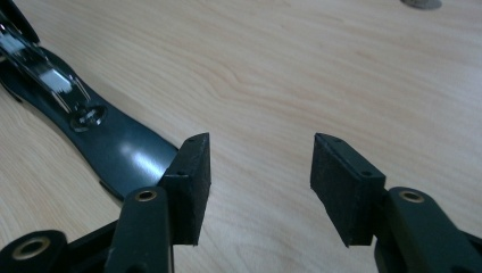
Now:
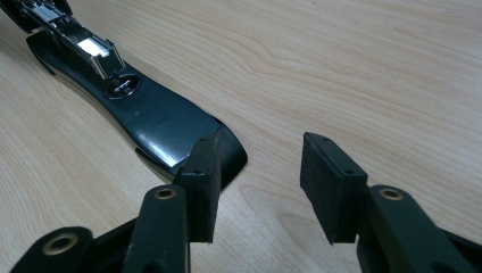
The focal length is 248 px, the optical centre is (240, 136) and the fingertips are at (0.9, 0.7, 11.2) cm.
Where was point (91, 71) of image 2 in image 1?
[54, 102]
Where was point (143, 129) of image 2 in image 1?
[107, 161]
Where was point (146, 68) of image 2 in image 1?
[114, 95]
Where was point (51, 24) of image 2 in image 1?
[15, 54]
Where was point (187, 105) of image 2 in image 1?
[151, 136]
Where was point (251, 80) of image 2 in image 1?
[218, 106]
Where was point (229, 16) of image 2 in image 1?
[200, 39]
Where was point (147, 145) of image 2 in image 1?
[110, 178]
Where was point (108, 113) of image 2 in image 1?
[73, 144]
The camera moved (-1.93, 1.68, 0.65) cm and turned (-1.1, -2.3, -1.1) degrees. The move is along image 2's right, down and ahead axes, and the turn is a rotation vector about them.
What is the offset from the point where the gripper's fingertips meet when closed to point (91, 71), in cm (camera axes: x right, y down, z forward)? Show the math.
Match in image 1: (54, 102)
Lens distortion: small
Without the rotation = (54, 102) rotated by (1.1, 2.3, 1.1) degrees = (69, 95)
Shift in y = 95 - 71 = 24 px
Pixels from centre = 95 - 136 = -41 px
Depth = (focal length * move down - pixels from centre * move ahead) / shift = (248 * 1.68 - (-41) * 0.65) / 24 = (416.64 - (-26.65)) / 24 = 443.29 / 24 = 18.5 cm
Right of the camera = (x - centre x) * depth / focal length = (91 - 240) * 18.5 / 248 = -11.1 cm
Down from the camera = (y - centre y) * depth / focal length = (71 - 136) * 18.5 / 248 = -4.8 cm
From the fingertips = (right, down, depth) - fingertips = (-11.1, -4.8, 18.5) - (0.9, 0.7, 11.2) = (-12.0, -5.5, 7.3) cm
Between the fingers? no
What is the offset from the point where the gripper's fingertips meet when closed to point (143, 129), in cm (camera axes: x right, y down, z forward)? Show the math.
Match in image 1: (107, 161)
Lens distortion: small
Without the rotation = (107, 161) rotated by (1.1, 2.3, 1.1) degrees = (119, 153)
Shift in x = 119 - 143 = -24 px
Pixels from centre = 119 - 240 = -121 px
Depth = (focal length * move right - pixels from centre * move ahead) / shift = (248 * (-1.93) - (-121) * 0.65) / (-24) = (-478.64 - (-78.65)) / (-24) = -399.99 / (-24) = 16.7 cm
Right of the camera = (x - centre x) * depth / focal length = (143 - 240) * 16.7 / 248 = -6.5 cm
Down from the camera = (y - centre y) * depth / focal length = (129 - 136) * 16.7 / 248 = -0.5 cm
From the fingertips = (right, down, depth) - fingertips = (-6.5, -0.5, 16.7) - (0.9, 0.7, 11.2) = (-7.4, -1.2, 5.5) cm
Between the fingers? no
